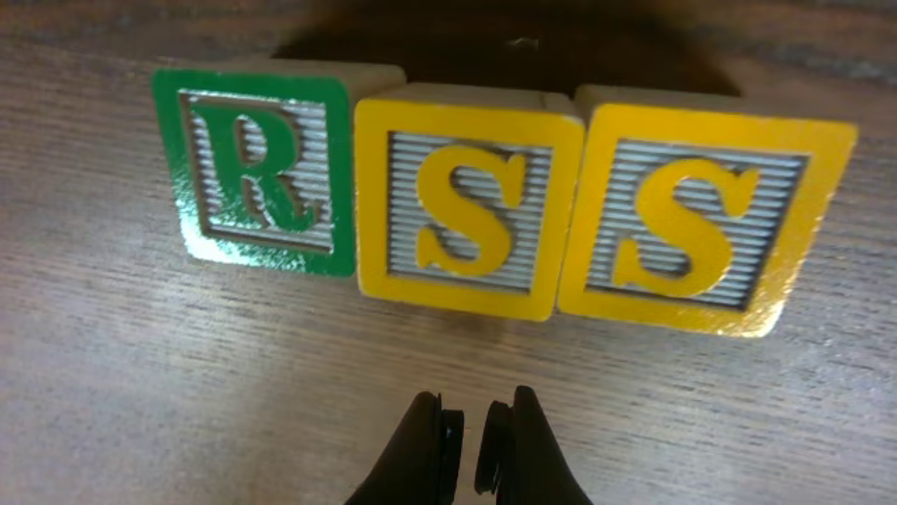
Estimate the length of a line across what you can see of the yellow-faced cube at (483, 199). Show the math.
Physical size ≈ 3.0 cm
Edges: (356, 183), (570, 210)
Apparent size = √((570 - 356)² + (210 - 183)²) = 216 px
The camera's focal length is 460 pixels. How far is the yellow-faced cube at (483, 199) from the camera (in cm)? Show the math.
Depth = focal length × physical size / apparent size = 460 × 3.0 / 216 = 6.4 cm
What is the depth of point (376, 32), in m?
0.085
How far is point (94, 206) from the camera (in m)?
0.114
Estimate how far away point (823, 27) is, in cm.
7.3
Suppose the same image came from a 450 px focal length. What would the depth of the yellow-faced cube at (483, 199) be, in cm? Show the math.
Depth = focal length × physical size / apparent size = 450 × 3.0 / 216 = 6.2 cm
